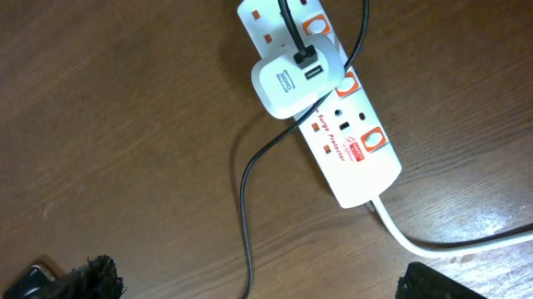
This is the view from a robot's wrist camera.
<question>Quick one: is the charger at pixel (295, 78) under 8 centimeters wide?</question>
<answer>Yes</answer>
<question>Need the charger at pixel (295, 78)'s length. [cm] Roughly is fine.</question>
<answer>7 centimeters</answer>
